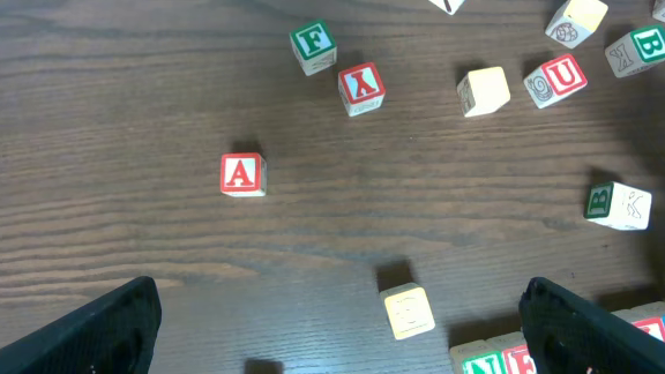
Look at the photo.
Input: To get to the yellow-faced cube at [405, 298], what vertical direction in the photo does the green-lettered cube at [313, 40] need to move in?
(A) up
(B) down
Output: B
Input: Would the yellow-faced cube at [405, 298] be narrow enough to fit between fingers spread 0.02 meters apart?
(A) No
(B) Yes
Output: A
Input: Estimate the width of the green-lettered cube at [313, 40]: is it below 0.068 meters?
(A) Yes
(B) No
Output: A
